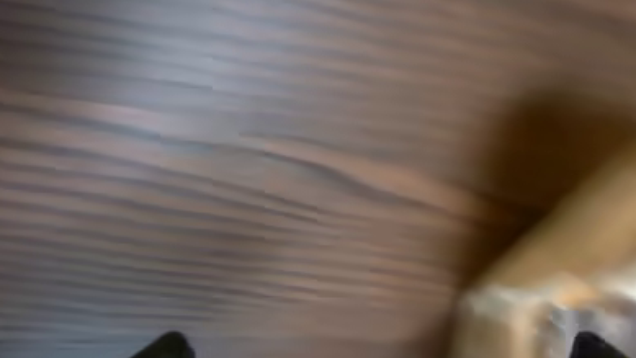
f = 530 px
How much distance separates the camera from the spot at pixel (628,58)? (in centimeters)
24.3 cm
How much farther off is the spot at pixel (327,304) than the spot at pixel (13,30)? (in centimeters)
5.1 cm
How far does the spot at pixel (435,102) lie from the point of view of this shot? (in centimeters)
20.8 cm
